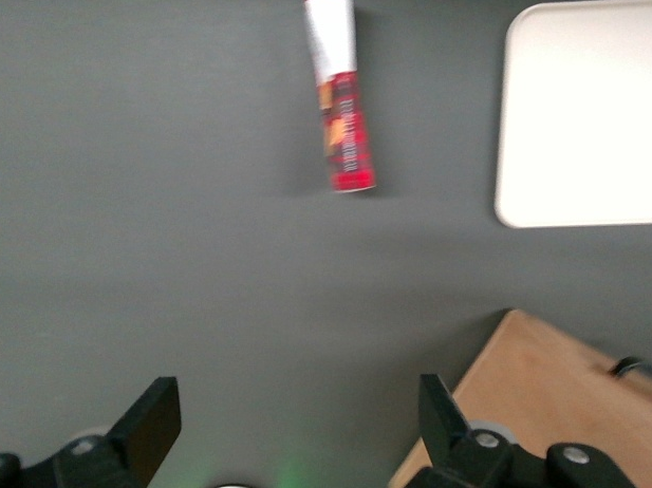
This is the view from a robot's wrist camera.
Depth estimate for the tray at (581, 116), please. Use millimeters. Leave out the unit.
510
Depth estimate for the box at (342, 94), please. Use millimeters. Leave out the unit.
412
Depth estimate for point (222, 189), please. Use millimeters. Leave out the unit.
551
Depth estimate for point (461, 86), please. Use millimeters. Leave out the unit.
508
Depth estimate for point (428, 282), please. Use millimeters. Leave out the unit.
577
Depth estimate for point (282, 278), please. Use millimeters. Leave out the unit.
582
